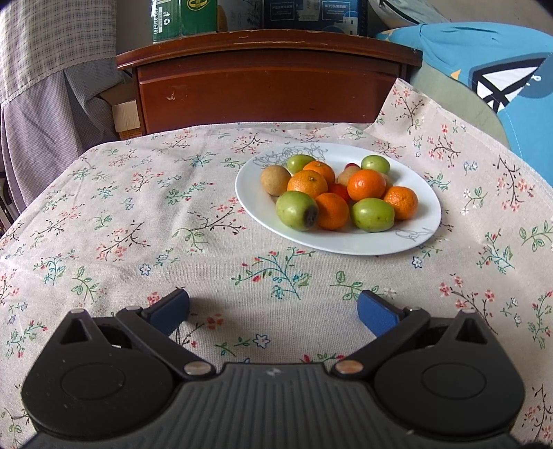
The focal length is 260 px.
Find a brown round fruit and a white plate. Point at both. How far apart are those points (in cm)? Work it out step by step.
Brown round fruit: pixel (275, 177), depth ≈ 22.6 cm
White plate: pixel (408, 234), depth ≈ 18.6 cm
Offset across the image ≈ 11.7 cm
Depth offset = 22.6 − 18.6 = 4.0 cm
Straight-line distance = √(offset across the image² + depth offset²) = √(11.7² + 4.0²) = 12.4 cm
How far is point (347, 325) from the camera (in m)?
0.14
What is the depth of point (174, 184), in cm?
26.9
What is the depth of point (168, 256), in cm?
18.8
